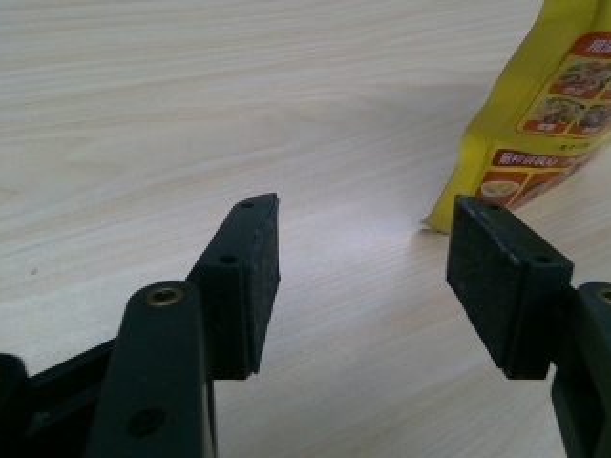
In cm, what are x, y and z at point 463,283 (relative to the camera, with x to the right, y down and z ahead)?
(3.9, 1.4, 10.0)

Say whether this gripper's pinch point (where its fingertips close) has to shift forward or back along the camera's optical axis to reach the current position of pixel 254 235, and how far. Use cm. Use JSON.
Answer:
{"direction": "back", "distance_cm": 2.0}

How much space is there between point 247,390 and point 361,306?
0.166 ft

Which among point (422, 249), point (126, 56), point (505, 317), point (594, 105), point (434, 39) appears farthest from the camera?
point (434, 39)

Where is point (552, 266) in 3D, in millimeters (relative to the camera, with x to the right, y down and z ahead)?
(45, 7, 71)

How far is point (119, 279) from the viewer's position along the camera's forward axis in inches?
6.13

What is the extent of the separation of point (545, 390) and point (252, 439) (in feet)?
0.34

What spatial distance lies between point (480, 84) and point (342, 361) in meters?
0.19

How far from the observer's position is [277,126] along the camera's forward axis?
0.678 ft

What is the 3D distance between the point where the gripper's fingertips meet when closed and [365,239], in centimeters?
6.3

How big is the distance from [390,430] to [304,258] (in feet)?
0.23

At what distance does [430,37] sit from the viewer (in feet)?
0.87

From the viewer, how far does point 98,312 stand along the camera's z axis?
0.15 m

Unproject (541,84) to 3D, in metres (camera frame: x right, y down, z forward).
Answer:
(0.067, -0.041, 0.112)

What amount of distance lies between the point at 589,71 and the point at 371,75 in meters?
0.14

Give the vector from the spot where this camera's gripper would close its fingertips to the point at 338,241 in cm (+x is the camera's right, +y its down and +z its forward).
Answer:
(-0.5, 0.3, 6.1)

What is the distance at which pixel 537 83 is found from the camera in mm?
111

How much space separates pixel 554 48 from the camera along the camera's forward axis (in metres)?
0.10

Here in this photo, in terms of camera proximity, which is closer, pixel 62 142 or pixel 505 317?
pixel 505 317

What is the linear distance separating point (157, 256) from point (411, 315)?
0.10m

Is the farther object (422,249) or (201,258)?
(422,249)

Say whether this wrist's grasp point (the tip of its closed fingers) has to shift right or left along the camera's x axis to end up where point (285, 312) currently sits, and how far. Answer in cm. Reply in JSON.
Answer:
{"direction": "left", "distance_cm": 2.6}

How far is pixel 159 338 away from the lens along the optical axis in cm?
6.6

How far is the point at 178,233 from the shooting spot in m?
0.17

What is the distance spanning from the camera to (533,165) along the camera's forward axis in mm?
142

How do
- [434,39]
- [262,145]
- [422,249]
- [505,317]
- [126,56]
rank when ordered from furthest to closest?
[434,39]
[126,56]
[262,145]
[422,249]
[505,317]

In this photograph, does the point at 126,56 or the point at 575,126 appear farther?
the point at 126,56
